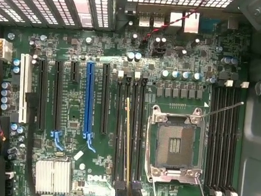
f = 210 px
distance camera the empty processor socket located at (174, 146)
Answer:
28.5 cm
How wide do my fingers need to spread to hold the empty processor socket located at (174, 146)?
Answer:
4.9 cm
Report the depth value at the motherboard located at (76, 108).
Answer:
28.2 cm
